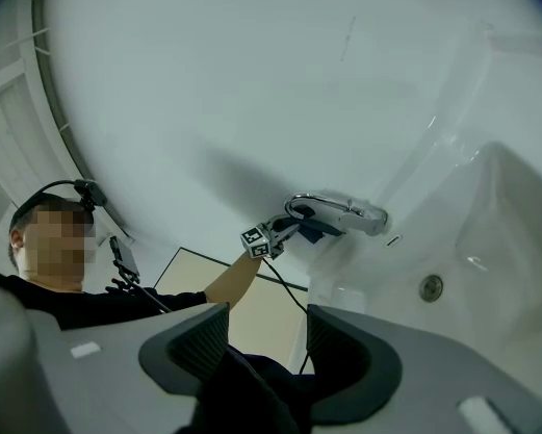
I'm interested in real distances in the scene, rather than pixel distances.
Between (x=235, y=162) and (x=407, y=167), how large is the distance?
1.601 feet

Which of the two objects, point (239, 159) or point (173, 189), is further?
point (173, 189)

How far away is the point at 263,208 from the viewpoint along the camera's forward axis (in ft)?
1.997

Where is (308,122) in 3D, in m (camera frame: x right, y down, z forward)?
(0.087, -0.224, 0.338)

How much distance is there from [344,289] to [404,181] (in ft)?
1.888

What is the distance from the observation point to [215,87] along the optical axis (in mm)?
330

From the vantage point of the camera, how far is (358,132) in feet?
1.026

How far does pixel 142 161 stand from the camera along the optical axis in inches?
24.57

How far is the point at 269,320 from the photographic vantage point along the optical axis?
899mm

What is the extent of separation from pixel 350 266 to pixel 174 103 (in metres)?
0.902

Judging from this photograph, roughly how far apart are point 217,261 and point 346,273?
3.142 ft

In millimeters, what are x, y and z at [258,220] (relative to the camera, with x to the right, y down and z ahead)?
(-54, 13, 670)

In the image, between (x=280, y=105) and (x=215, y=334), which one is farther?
(x=280, y=105)

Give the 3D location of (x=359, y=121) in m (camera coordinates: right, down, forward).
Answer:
(0.194, -0.215, 0.294)

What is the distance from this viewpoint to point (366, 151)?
33.5cm

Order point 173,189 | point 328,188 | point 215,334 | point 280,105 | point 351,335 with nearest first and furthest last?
1. point 351,335
2. point 215,334
3. point 280,105
4. point 328,188
5. point 173,189

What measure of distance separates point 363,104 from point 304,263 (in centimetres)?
73.1

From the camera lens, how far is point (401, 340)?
38 millimetres

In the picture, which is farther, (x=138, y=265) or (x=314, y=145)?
(x=138, y=265)

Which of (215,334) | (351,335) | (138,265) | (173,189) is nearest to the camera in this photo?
(351,335)

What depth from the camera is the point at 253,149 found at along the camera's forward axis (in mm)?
437

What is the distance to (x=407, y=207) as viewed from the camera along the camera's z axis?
1.260 feet

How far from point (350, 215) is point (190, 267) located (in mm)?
1229
